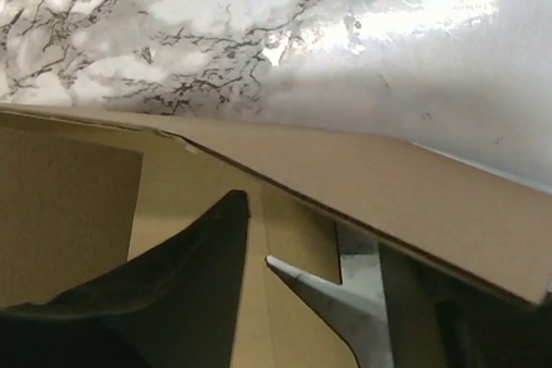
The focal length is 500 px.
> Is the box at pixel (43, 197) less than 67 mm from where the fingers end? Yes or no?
no
